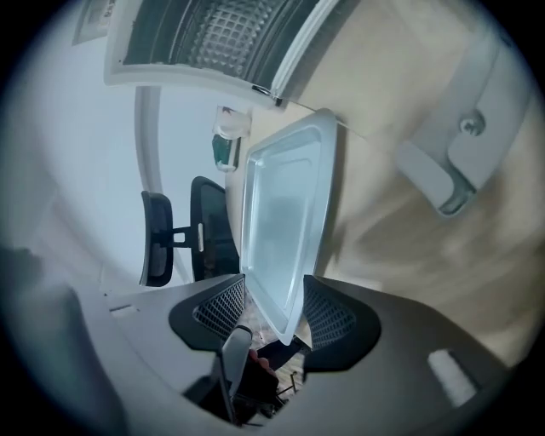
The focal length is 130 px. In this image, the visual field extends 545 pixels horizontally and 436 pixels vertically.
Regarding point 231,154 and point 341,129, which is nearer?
point 341,129

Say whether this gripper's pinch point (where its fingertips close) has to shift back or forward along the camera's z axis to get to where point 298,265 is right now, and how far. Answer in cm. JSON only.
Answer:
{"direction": "forward", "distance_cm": 5.2}

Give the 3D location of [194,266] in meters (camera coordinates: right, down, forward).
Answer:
(-0.260, 0.172, 0.369)

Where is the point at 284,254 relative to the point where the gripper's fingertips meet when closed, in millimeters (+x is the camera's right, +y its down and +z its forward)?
(24, 6, 78)

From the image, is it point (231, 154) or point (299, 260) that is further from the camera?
point (231, 154)

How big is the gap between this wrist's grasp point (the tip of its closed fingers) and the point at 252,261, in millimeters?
196

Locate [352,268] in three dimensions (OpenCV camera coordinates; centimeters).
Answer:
(7.0, 4.9, 9.9)

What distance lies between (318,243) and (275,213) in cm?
10.6

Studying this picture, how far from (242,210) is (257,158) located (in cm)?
11.7

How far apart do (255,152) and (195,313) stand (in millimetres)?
248

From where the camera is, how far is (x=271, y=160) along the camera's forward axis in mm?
214

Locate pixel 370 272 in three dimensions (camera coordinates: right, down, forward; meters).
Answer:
(0.079, 0.047, 0.084)

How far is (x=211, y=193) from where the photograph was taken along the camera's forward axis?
0.505 metres

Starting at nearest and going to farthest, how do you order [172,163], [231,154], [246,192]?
[246,192] → [231,154] → [172,163]

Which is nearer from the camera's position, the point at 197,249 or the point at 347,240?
the point at 347,240

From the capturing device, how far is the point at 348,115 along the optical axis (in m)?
0.092

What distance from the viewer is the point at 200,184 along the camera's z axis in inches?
18.28

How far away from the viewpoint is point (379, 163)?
78 mm

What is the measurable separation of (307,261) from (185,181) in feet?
5.095

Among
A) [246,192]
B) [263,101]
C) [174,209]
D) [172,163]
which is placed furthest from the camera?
[174,209]

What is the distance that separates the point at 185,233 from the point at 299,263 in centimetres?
36.4

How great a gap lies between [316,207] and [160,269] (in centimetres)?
52.9

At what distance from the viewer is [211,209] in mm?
471

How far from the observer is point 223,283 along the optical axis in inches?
3.04

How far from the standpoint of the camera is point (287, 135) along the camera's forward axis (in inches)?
5.77

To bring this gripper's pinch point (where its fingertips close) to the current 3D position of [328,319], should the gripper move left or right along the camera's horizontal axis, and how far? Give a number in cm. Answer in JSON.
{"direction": "right", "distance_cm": 4.0}

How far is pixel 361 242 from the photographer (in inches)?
3.66
